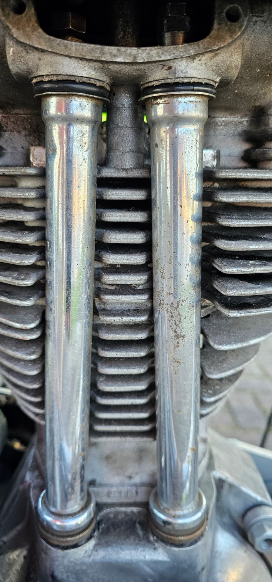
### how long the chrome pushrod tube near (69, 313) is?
20.0 centimeters

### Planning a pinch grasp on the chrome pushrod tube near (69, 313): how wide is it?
1.9 centimeters

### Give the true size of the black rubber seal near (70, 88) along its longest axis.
3.0 centimeters

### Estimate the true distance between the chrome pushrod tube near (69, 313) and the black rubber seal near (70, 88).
9.6 centimeters

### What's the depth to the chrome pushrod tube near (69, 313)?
26.6 centimeters

